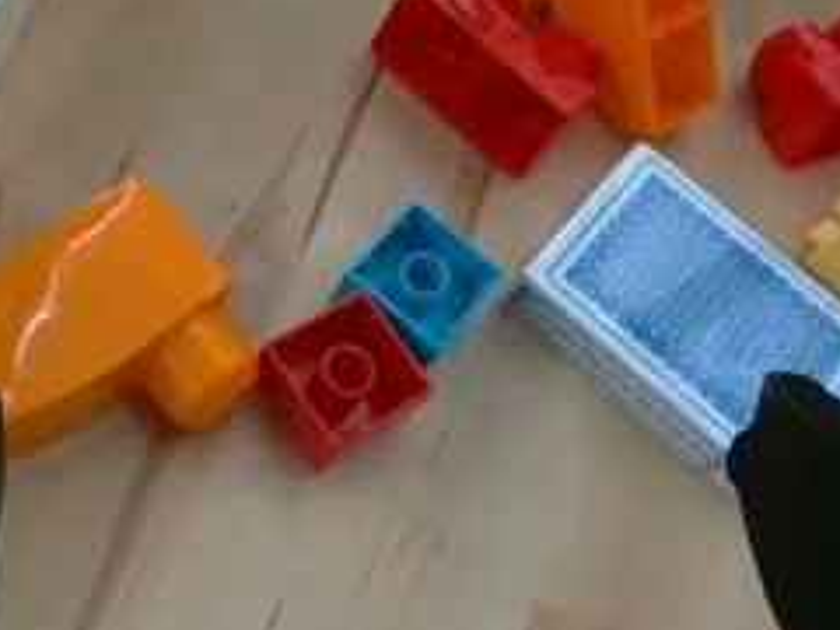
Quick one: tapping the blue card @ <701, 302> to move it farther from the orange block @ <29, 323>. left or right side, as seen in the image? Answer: Left.
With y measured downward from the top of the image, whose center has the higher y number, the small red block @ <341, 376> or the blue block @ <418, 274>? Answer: The small red block.
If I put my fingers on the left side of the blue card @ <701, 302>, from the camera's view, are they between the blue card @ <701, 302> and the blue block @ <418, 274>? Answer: Yes.
